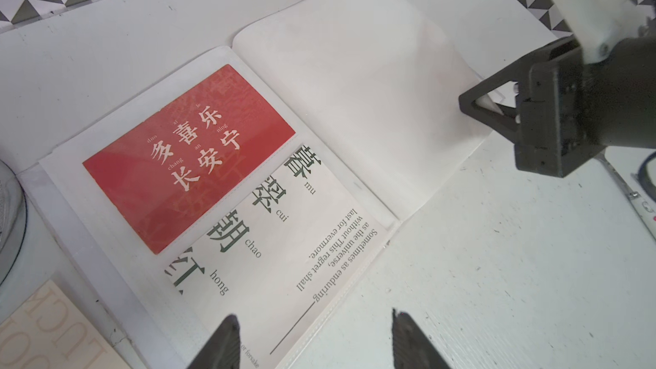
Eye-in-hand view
**Question:** How big is the red card along its longest side (meters)? Just the number.
**Answer:** 0.158

**Question:** How much is the width of the red card (meters)? Just the number.
**Answer:** 0.100

**Question:** Give me the range from the camera to the red card. [meters] Just the number.
**Answer:** 0.248

